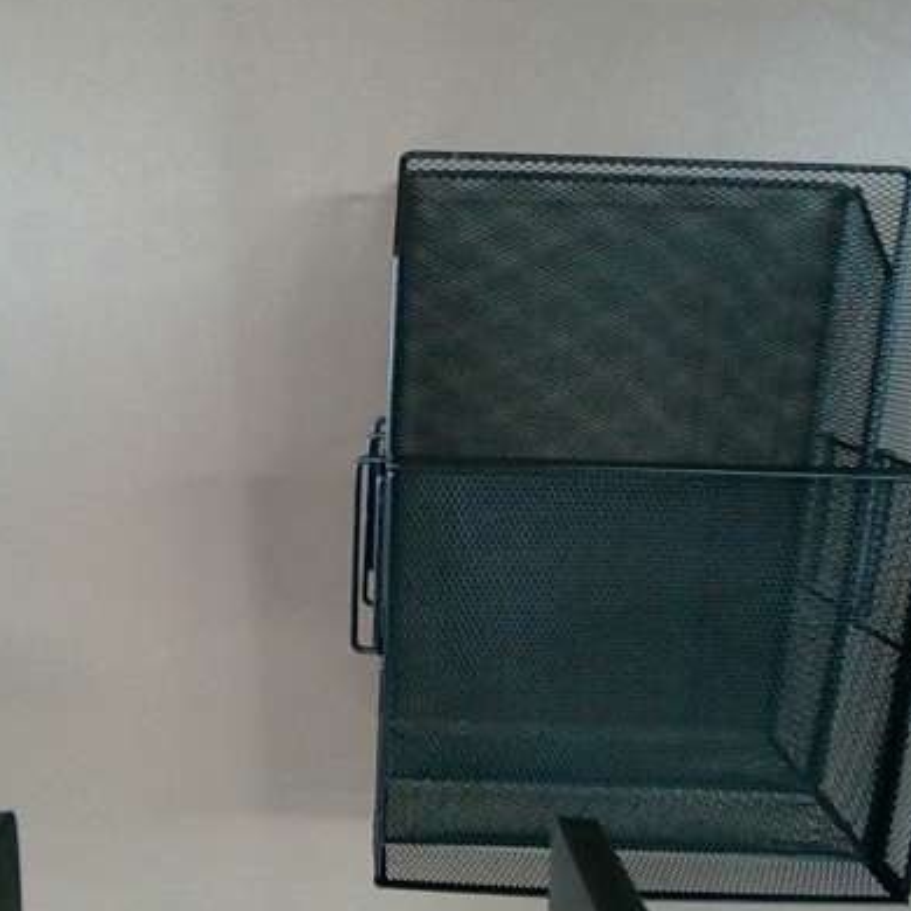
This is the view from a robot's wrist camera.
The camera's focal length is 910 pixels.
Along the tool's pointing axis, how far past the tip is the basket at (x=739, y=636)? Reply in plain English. 0.365m.
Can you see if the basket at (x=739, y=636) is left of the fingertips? no
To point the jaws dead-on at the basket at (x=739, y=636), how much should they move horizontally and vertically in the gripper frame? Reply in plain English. Move the gripper 0.243m to the right and 0.058m down.
